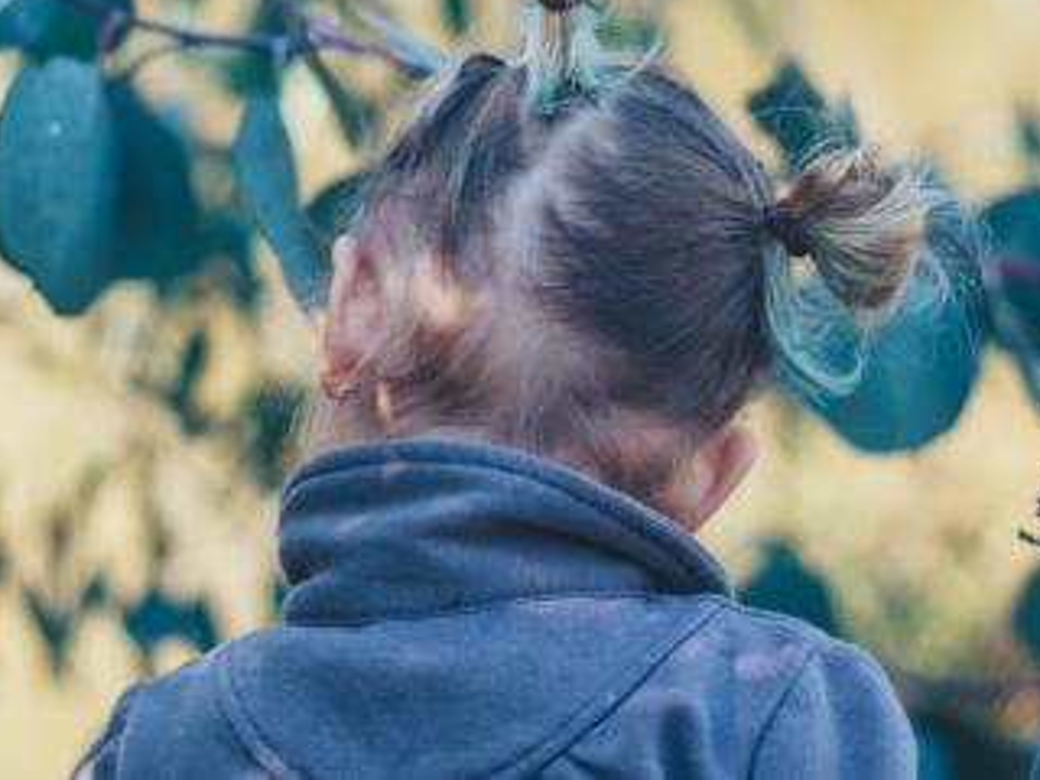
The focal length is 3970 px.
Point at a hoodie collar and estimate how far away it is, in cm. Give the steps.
Position in the image: (466, 534)
Opposite edges: (281, 528), (713, 557)
Span in pixels = sqrt((713 - 281)^2 + (557 - 528)^2) = 433 px
Actual span ≈ 14.0 cm
Depth = focal length * actual span / span in pixels = 3970 * 14.0 / 433 = 128.4 cm
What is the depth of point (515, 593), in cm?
128.1
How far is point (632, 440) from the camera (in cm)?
133.4
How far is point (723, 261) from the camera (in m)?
1.362
